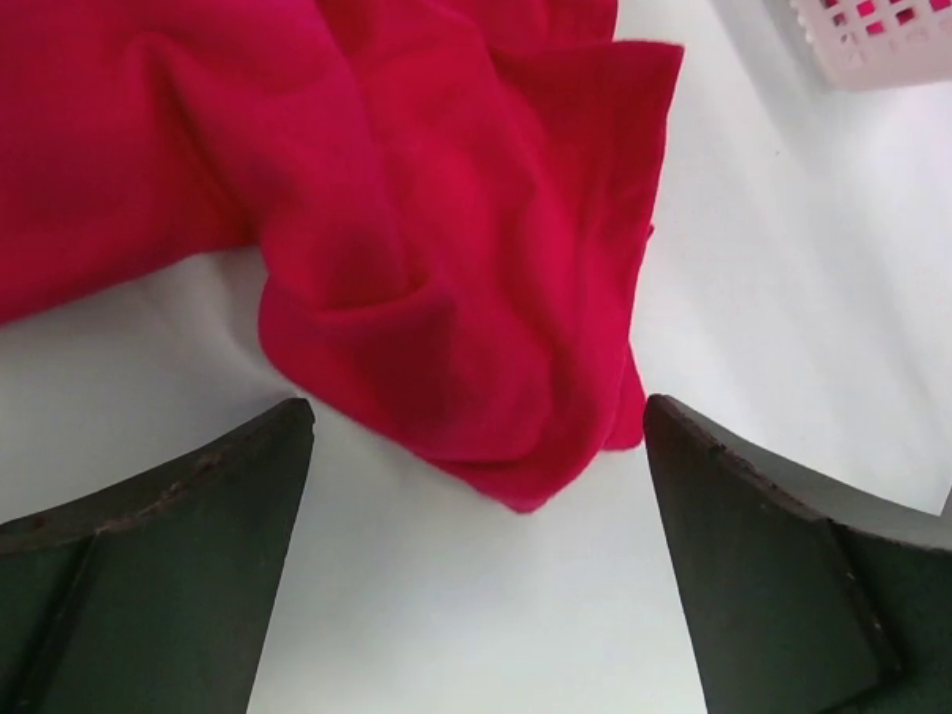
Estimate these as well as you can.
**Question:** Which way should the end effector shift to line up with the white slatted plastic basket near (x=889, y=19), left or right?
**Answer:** right

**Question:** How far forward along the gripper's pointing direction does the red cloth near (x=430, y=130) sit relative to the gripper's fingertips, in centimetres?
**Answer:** Roughly 7.3 centimetres ahead of the tips.

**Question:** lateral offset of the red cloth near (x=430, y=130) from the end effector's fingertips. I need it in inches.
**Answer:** Looks like 0.5 inches left.

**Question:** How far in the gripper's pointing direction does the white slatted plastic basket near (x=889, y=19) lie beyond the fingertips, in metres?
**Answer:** 0.199 metres or so.

